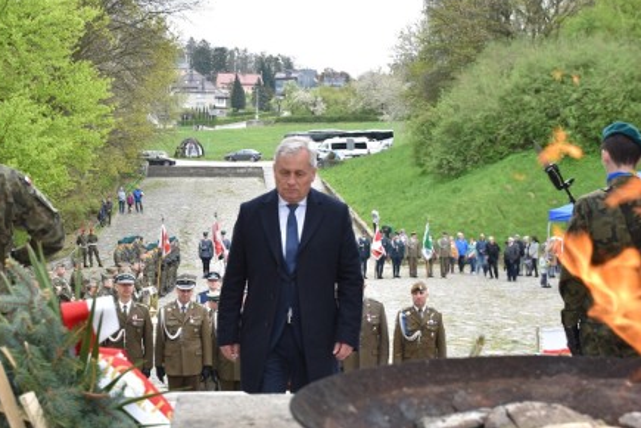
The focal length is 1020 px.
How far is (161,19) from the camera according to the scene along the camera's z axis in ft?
124

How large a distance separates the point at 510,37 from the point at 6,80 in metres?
34.7

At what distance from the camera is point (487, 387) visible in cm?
344

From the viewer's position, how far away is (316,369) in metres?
4.94

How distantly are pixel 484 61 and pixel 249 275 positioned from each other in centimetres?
4263

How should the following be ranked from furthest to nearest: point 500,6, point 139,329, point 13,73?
point 500,6 → point 13,73 → point 139,329

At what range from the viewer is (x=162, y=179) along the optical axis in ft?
191

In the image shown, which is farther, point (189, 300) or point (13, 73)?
point (13, 73)

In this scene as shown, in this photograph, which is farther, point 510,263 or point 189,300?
point 510,263

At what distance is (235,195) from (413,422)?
47.9 meters

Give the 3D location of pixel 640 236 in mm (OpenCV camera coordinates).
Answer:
(1524, 110, 4922)

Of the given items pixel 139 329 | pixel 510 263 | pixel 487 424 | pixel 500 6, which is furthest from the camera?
pixel 500 6

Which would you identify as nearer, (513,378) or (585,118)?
(513,378)

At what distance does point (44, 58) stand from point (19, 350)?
18.6 meters

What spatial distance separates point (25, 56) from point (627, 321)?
18.0 m

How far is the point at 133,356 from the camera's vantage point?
485 inches

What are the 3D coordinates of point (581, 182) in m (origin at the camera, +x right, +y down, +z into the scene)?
(9.67, -1.17, 38.30)

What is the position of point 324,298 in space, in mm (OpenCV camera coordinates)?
(21, 413, 4969)

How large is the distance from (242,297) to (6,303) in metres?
1.36

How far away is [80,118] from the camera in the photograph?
24028 millimetres

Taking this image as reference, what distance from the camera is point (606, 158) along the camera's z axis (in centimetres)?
506

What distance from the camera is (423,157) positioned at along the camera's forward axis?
48615mm

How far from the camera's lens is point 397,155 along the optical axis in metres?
54.1
